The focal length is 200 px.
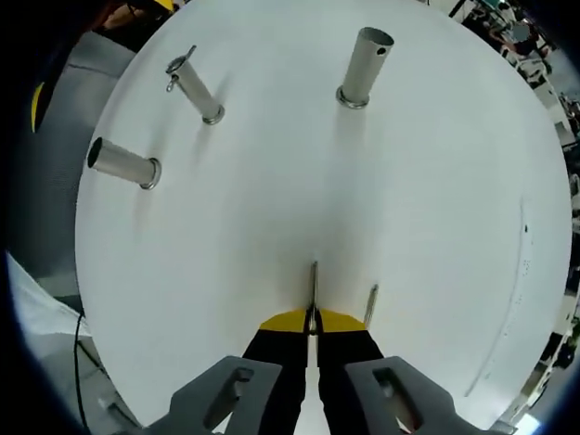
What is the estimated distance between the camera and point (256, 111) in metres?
0.130

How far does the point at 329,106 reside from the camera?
127mm

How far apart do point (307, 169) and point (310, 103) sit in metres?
0.054

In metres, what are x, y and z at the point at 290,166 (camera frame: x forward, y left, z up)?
(0.125, 0.000, 0.033)

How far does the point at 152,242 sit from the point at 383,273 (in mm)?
175

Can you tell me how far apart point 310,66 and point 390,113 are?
78mm

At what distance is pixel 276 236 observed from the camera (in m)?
0.123

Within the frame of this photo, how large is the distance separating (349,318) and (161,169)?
0.556ft

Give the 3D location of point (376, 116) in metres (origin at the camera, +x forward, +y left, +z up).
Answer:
(0.124, -0.064, 0.077)

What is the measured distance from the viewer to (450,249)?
11.4 cm

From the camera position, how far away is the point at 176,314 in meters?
0.125

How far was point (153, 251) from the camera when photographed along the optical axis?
0.422 feet

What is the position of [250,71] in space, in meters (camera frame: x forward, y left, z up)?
(0.133, 0.037, 0.126)

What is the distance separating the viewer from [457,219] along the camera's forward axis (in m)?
0.115

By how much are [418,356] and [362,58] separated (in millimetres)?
224

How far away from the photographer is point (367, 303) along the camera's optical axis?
117 mm

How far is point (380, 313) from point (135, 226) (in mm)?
208

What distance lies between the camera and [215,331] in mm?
122
